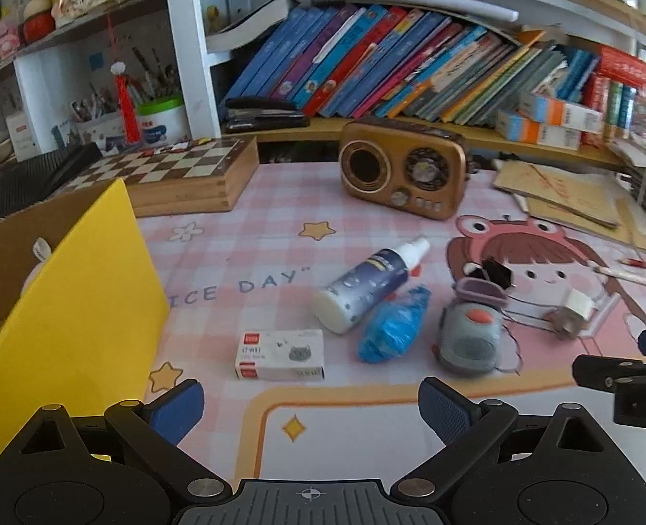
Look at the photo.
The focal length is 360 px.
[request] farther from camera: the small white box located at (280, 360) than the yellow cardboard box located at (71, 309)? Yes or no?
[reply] Yes
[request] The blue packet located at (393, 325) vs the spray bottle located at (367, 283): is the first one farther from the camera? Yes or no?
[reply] No
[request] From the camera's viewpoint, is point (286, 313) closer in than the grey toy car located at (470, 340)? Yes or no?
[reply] No
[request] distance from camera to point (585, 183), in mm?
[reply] Approximately 433 millimetres
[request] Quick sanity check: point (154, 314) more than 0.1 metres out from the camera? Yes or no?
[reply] Yes
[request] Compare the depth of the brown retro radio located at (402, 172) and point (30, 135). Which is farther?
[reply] Point (30, 135)
